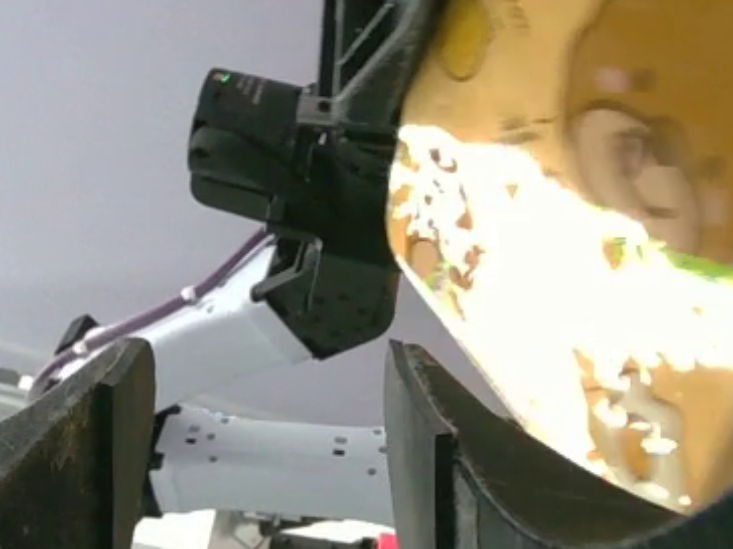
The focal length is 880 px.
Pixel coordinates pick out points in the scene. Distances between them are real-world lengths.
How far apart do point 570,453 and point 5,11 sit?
72.2 cm

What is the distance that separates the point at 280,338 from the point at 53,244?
509 mm

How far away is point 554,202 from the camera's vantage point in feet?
0.811

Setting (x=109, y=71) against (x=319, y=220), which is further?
(x=109, y=71)

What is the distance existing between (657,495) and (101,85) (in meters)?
0.706

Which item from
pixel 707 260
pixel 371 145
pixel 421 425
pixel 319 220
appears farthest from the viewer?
pixel 319 220

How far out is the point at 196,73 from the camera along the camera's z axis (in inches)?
30.89

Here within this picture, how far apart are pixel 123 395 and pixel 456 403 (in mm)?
47

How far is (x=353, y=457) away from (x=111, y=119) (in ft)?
1.395

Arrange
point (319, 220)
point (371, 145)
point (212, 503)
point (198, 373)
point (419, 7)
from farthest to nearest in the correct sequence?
1. point (212, 503)
2. point (198, 373)
3. point (319, 220)
4. point (371, 145)
5. point (419, 7)

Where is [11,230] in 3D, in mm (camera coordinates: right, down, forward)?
(-383, -48, 912)

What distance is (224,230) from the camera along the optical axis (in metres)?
0.862

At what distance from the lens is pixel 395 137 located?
0.341m

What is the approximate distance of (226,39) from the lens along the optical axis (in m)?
0.761

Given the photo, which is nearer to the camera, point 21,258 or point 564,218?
point 564,218

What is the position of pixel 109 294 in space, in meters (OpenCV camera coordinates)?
(-0.279, 0.022, 0.929)

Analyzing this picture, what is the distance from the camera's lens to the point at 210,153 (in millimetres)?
427

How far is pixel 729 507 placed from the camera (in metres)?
0.038

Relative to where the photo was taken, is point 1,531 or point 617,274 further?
point 617,274

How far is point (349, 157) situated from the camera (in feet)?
1.361

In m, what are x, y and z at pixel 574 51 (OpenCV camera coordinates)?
(0.055, -0.060, 0.235)

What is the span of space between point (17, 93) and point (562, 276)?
721mm

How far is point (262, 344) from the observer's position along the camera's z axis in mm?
502
